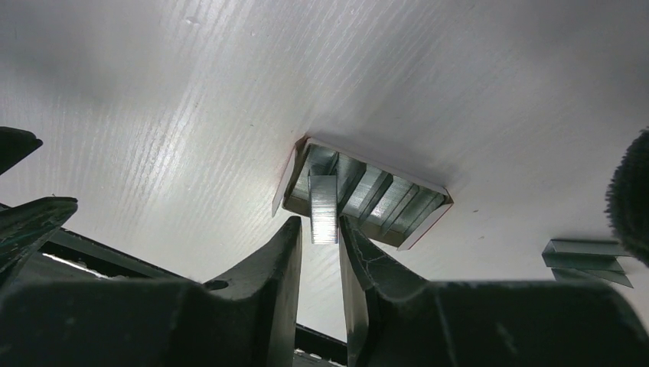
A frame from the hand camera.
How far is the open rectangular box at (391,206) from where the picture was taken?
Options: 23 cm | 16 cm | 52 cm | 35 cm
16 cm

